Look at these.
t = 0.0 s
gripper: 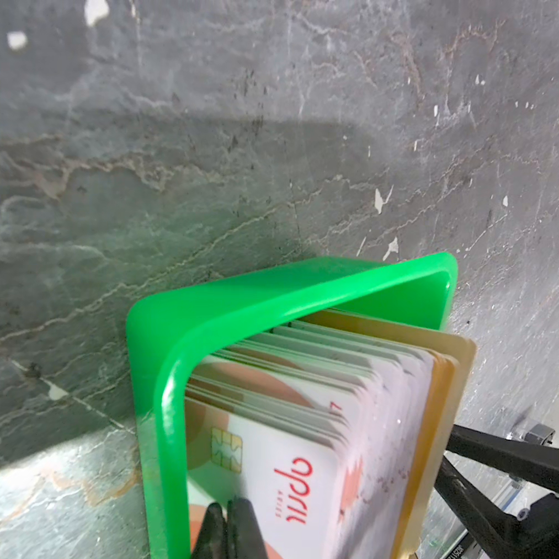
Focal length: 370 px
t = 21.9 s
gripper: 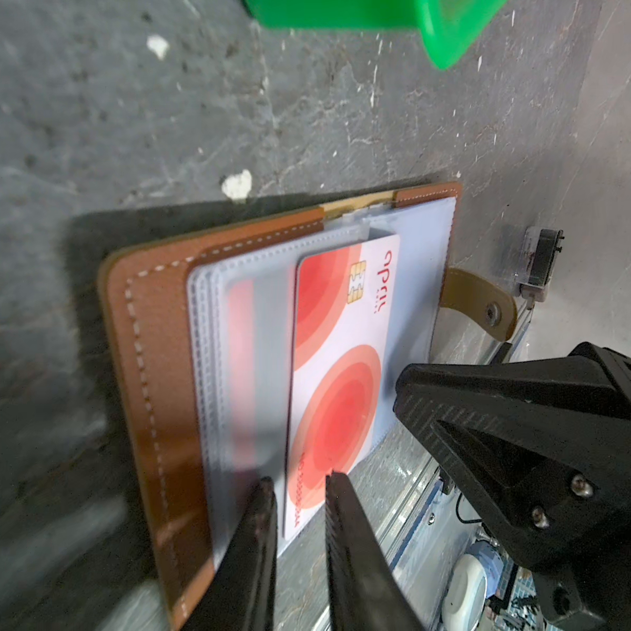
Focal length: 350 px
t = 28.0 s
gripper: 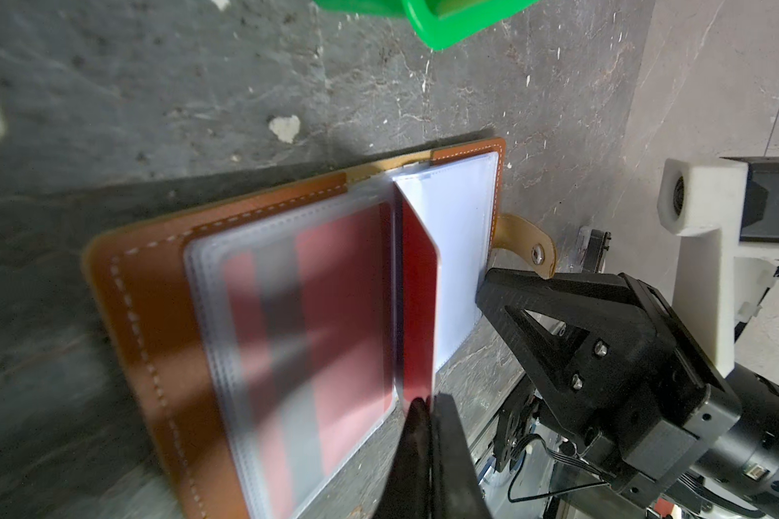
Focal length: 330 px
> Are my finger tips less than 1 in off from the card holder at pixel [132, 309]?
no
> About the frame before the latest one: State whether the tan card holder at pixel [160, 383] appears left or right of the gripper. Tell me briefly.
Left, judging by the image.
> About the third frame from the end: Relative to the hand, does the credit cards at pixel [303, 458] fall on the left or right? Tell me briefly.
Right, that's it.
